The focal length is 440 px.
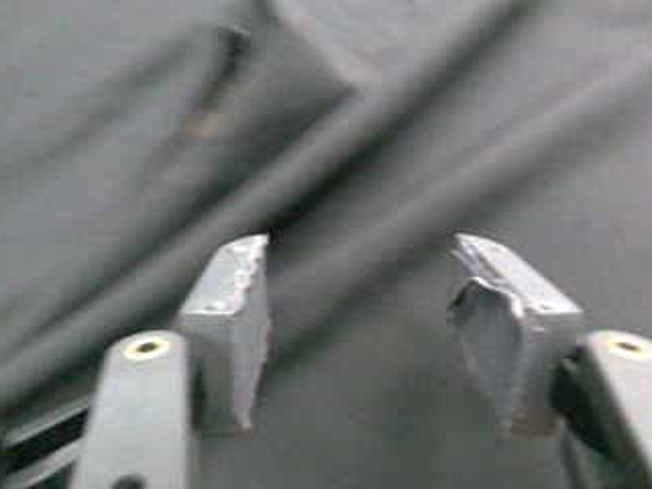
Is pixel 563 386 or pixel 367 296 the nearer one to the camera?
pixel 563 386

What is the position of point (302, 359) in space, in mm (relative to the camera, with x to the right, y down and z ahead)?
(-7, 37, 142)

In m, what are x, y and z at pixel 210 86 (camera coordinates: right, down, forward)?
(-0.053, -0.072, 0.202)

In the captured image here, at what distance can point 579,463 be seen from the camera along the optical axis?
65 mm

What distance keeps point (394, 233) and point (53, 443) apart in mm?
119

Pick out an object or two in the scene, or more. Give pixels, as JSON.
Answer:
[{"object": "cloth", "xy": [96, 153]}]

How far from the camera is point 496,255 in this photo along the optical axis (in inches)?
3.58

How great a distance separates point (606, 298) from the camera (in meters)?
0.13

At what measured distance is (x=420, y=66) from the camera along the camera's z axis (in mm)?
194

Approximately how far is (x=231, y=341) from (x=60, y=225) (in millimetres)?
149

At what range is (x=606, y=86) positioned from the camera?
18.3 cm

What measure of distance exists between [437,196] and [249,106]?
8.8 centimetres

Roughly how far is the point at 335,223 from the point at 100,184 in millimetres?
104

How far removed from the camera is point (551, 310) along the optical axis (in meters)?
0.07

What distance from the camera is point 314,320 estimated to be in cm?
14.8

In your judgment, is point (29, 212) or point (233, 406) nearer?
point (233, 406)

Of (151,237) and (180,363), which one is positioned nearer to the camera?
(180,363)

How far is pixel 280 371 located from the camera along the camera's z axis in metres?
0.14
